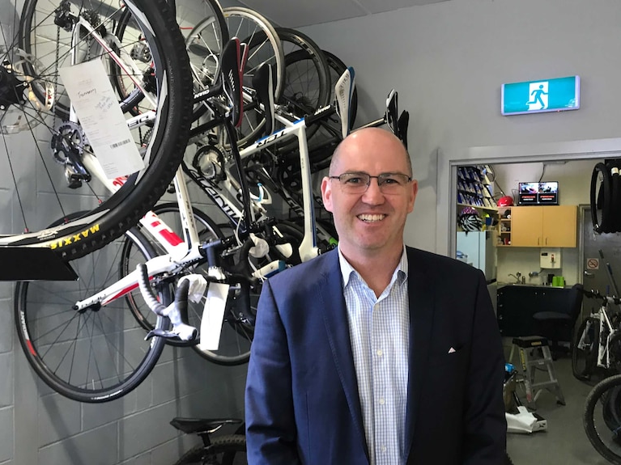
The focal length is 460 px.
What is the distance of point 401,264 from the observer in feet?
3.72

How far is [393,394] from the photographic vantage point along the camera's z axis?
1047mm

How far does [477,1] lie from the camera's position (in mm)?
2986

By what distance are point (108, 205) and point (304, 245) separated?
1088mm

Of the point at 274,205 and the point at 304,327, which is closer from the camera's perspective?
the point at 304,327

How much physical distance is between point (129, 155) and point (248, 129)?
2.45m

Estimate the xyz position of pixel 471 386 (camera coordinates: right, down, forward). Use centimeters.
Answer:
(38, 37, 109)

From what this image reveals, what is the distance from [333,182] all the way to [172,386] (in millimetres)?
1992

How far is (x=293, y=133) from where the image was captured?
2.09 metres

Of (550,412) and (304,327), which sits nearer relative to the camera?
(304,327)

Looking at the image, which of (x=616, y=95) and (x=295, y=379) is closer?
(x=295, y=379)

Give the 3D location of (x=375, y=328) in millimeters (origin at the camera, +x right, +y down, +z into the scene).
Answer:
(154, 229, 1091)

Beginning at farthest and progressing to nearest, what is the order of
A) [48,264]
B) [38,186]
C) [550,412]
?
[550,412] > [38,186] > [48,264]

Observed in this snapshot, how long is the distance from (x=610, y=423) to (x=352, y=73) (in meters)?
3.58

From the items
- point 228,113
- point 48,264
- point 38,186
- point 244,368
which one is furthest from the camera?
point 244,368

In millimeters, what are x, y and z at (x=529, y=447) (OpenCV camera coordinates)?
(1841, 1806, 3825)

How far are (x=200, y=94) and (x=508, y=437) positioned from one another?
3905mm

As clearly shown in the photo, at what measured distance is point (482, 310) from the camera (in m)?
1.10

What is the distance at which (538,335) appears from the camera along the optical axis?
22.1ft

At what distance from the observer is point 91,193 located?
219 centimetres

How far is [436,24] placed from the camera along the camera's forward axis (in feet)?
10.2

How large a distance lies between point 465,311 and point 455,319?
1.4 inches

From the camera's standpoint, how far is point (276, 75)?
8.22 feet
